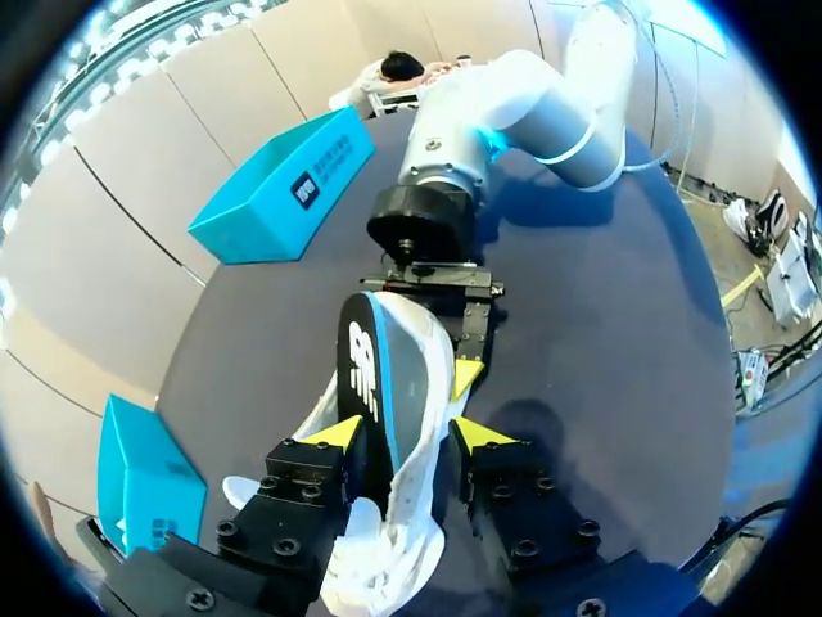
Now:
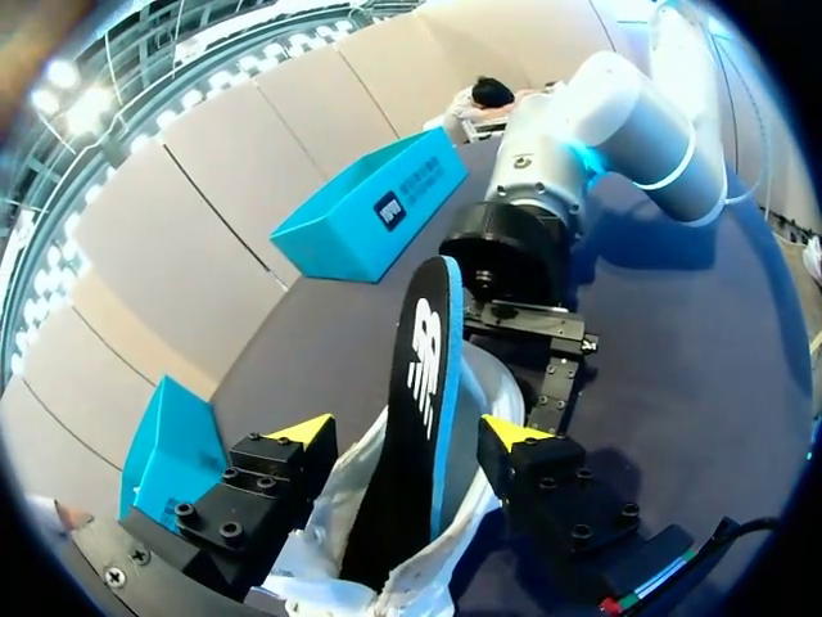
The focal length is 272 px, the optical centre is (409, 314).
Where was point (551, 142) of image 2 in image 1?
[460, 127]
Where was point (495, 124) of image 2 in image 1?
[402, 95]
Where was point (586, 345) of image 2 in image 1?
[494, 290]
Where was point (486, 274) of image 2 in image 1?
[407, 242]
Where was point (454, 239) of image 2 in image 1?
[379, 217]
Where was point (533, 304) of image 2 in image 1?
[447, 262]
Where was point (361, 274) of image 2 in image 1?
[282, 253]
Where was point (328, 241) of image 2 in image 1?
[248, 226]
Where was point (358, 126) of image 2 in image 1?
[264, 105]
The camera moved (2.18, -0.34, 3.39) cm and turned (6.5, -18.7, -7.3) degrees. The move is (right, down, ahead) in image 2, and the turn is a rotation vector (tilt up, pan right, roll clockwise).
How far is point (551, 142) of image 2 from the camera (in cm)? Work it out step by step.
Match in image 1: (460, 127)
Lens distortion: too large to triangulate
Depth: about 18.3 cm
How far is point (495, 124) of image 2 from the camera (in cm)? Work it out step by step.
Match in image 1: (402, 95)
Lens distortion: too large to triangulate
Depth: about 114.6 cm
